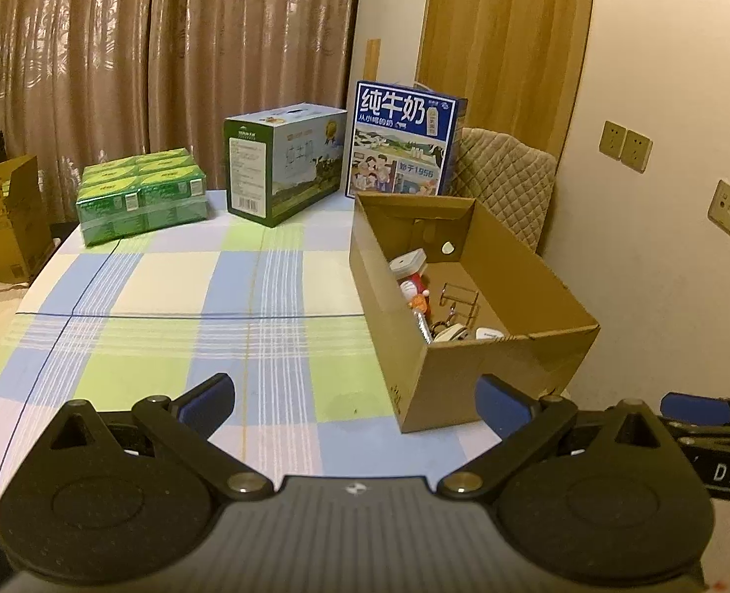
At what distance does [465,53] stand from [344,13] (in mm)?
844

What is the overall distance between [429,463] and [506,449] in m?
0.31

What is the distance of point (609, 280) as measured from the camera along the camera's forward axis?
2.732ft

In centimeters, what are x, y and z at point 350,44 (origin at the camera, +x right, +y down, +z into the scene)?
(-5.6, -106.5, 130.1)

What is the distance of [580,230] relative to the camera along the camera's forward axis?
3.032ft

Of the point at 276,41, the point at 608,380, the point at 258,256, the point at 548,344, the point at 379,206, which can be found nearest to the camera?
the point at 548,344

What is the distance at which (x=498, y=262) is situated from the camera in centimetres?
54.8

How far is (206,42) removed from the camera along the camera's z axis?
119.3 cm

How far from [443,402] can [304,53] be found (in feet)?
5.04

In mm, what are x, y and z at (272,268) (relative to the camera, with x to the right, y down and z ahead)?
(-151, -45, 590)

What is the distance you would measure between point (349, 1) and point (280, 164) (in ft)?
3.68

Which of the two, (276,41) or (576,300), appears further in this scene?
(276,41)

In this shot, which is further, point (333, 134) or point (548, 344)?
point (333, 134)

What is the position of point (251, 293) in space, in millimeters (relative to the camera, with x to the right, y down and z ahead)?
(-169, -4, 533)

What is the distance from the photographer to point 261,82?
1.35 meters

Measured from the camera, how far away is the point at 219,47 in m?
1.23

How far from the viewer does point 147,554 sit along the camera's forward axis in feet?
0.12

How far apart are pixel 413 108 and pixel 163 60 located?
1.17 m

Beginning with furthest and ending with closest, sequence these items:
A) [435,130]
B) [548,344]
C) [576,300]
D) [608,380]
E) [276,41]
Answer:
[276,41] → [608,380] → [435,130] → [576,300] → [548,344]

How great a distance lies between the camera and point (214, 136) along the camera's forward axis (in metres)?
1.45

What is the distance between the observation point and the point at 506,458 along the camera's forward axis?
0.222 feet

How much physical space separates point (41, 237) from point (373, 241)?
133.4 centimetres

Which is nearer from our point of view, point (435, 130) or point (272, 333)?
point (272, 333)
